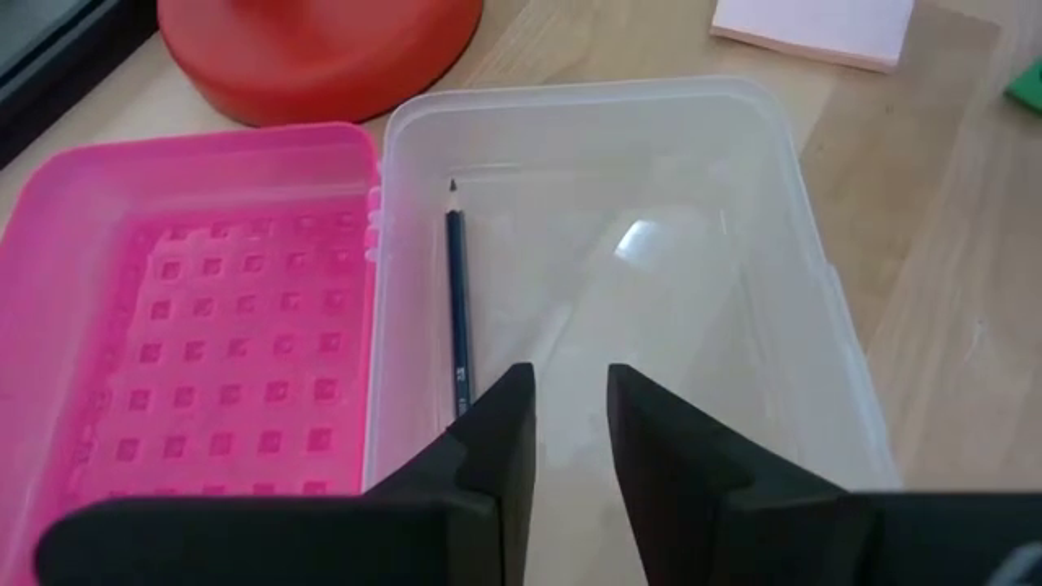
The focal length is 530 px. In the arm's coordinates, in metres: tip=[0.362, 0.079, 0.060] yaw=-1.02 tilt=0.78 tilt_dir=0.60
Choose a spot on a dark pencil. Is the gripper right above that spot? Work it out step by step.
Dark pencil: pixel (453, 218)
Where the gripper would land: (568, 441)
Gap right in the image ≈ -0.040 m
Gap up in the image ≈ 0.080 m
Image right, in the arm's axes = (cos(yaw), sin(yaw)) = (cos(-1.02), sin(-1.02)) = (0.523, -0.852)
Image up, in the arm's axes = (-sin(yaw), cos(yaw)) = (0.852, 0.523)
Move = gap right × image right + gap up × image up = -0.040 × (0.523, -0.852) + 0.080 × (0.852, 0.523) = (0.047, 0.076) m
Target = tip + move = (0.362, 0.079) + (0.047, 0.076) = (0.409, 0.155) m
Length of the move = √(0.047² + 0.076²) = 0.089 m
Lined up (within 0.02 m)? 0.089 ≥ 0.02, so no
